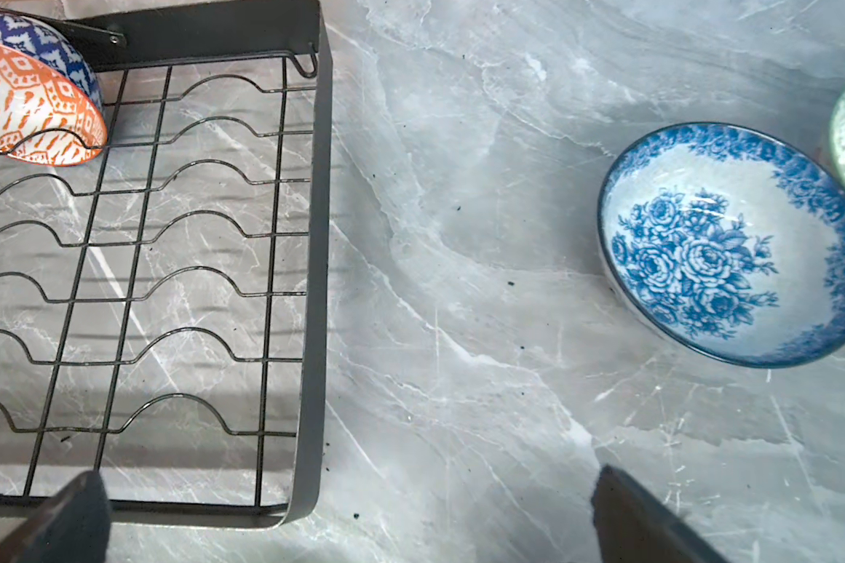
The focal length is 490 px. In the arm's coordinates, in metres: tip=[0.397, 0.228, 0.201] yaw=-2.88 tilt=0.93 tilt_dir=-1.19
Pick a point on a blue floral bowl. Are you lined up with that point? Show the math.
Blue floral bowl: at (734, 242)
Going straight down, the gripper lands at: (401, 481)
Offset right in the image ≈ 0.192 m
Offset up in the image ≈ 0.111 m
Image right, in the arm's axes = (cos(yaw), sin(yaw)) = (cos(-2.88), sin(-2.88)) = (-0.966, -0.259)
Image up, in the arm's axes = (-sin(yaw), cos(yaw)) = (0.259, -0.966)
Move = offset right × image right + offset up × image up = 0.192 × (-0.966, -0.259) + 0.111 × (0.259, -0.966) = (-0.157, -0.157) m
New position = tip + move = (0.397, 0.228) + (-0.157, -0.157) = (0.240, 0.071) m
Length of the move = √((-0.157)² + (-0.157)²) = 0.222 m
Lined up (within 0.02 m)? 0.222 ≥ 0.02, so no
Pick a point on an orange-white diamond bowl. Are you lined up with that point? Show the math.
Orange-white diamond bowl: at (1, 95)
Going straight down, the gripper lands at: (401, 481)
Offset right in the image ≈ -0.260 m
Offset up in the image ≈ 0.225 m
Image right, in the arm's axes = (cos(yaw), sin(yaw)) = (cos(-2.88), sin(-2.88)) = (-0.966, -0.259)
Image up, in the arm's axes = (-sin(yaw), cos(yaw)) = (0.259, -0.966)
Move = offset right × image right + offset up × image up = -0.260 × (-0.966, -0.259) + 0.225 × (0.259, -0.966) = (0.309, -0.150) m
New position = tip + move = (0.397, 0.228) + (0.309, -0.150) = (0.706, 0.078) m
Length of the move = √(0.309² + (-0.150)²) = 0.343 m
Lined up (within 0.02 m)? 0.343 ≥ 0.02, so no
